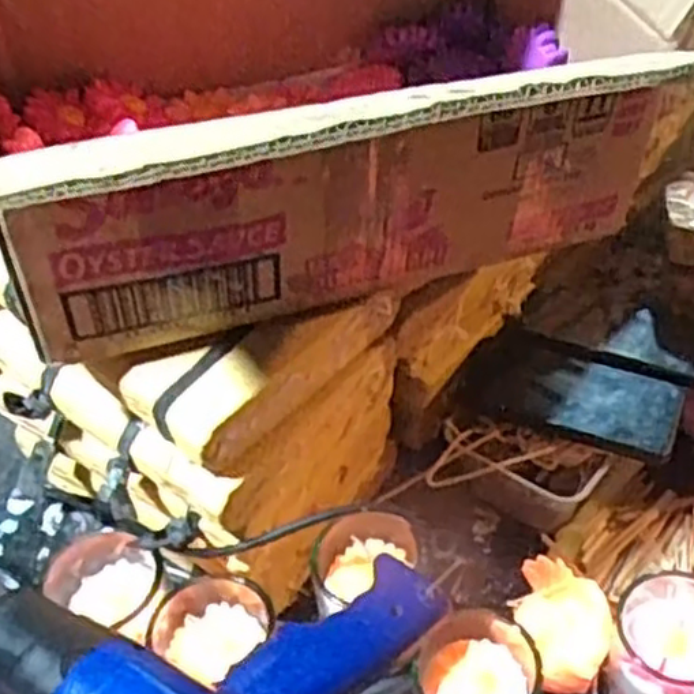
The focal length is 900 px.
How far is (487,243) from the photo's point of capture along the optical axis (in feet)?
1.711

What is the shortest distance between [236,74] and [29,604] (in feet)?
1.264

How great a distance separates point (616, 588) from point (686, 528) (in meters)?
0.073

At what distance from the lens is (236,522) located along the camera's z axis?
52.2cm

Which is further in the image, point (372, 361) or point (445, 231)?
point (372, 361)

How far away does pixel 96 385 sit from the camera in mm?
529

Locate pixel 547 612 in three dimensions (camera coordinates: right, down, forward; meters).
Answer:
(0.128, 0.170, 0.562)

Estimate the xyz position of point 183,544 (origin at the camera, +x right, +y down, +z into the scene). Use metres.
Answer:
(-0.096, 0.117, 0.541)

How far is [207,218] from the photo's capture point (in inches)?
17.32

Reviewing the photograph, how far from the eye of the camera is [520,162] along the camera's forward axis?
479 mm

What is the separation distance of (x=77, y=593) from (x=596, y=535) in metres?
0.350

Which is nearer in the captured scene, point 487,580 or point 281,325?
point 281,325

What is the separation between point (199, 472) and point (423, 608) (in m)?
0.143

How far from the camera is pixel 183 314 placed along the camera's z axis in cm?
48.2

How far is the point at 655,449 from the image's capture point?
601 millimetres

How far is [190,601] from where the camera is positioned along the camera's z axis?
1.877 feet

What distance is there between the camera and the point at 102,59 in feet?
1.967

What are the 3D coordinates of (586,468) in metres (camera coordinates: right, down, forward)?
(0.173, 0.088, 0.633)

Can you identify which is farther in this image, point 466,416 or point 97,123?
point 466,416

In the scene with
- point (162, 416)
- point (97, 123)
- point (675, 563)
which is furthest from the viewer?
point (675, 563)

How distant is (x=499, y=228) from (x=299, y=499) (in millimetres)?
211

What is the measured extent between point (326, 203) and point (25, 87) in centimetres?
24.2

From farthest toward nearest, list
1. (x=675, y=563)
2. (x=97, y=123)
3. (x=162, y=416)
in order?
1. (x=675, y=563)
2. (x=97, y=123)
3. (x=162, y=416)
